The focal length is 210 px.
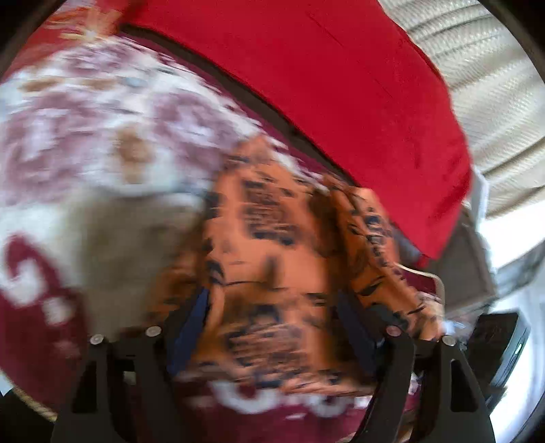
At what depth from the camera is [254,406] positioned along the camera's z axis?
0.439 ft

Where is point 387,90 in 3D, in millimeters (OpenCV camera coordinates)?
(315, -380, 396)

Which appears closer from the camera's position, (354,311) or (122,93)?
(354,311)

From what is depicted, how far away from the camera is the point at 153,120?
0.535ft

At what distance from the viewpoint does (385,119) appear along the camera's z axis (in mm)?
429

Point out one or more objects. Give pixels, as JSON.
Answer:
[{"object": "garment", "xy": [273, 245]}]

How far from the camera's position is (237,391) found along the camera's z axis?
13.3 cm

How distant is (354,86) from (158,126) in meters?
0.456

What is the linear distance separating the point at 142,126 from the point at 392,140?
56.2 centimetres

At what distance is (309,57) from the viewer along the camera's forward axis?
341mm

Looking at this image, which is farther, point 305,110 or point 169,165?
point 305,110

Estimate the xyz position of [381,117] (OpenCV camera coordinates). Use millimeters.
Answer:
(289, -300, 425)

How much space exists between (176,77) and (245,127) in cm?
13.2

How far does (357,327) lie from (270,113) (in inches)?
16.98

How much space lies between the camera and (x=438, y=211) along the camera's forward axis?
0.581 metres

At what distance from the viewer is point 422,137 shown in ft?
1.508

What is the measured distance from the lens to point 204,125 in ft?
0.722

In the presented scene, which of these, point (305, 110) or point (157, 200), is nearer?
point (157, 200)
